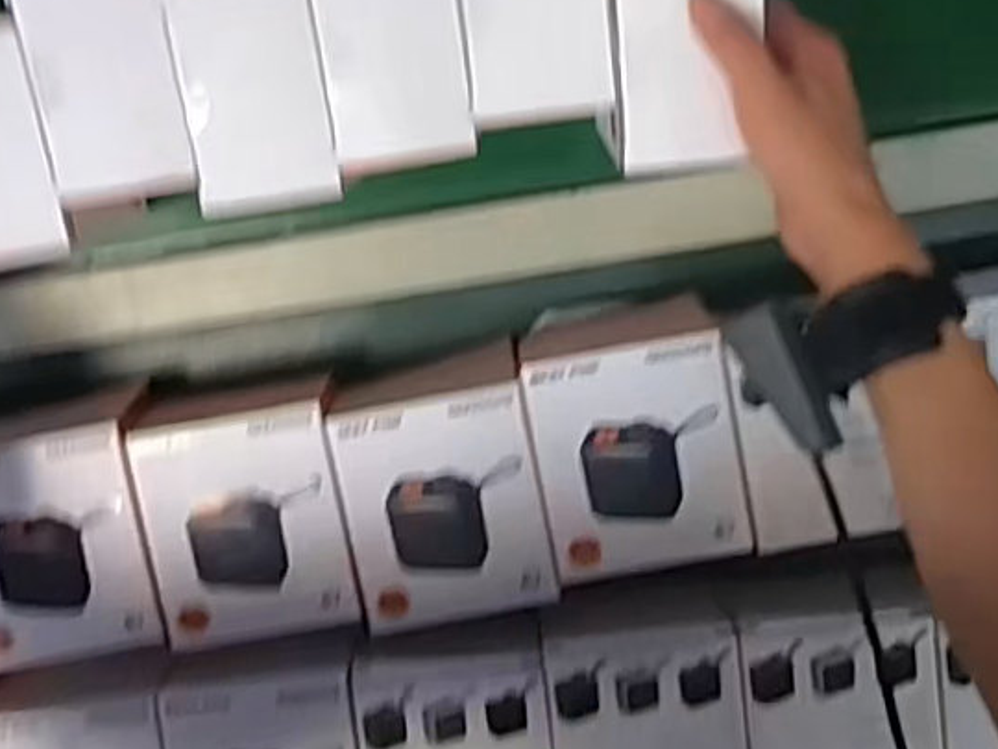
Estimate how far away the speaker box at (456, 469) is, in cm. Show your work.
Opposite edges: (419, 364), (469, 620)
Actual size ≈ 13.6 cm
Apparent size = √((469 − 419)² + (620 − 364)²) = 261 px
Focal length ≈ 1060 px
Depth = focal length × actual size ÷ apparent size = 1060 × 13.6 ÷ 261 = 55.2 cm
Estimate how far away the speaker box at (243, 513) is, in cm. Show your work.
Opposite edges: (222, 390), (262, 639)
Actual size ≈ 13.2 cm
Apparent size = √((262 − 222)² + (639 − 390)²) = 252 px
Depth = focal length × actual size ÷ apparent size = 1060 × 13.2 ÷ 252 = 55.5 cm
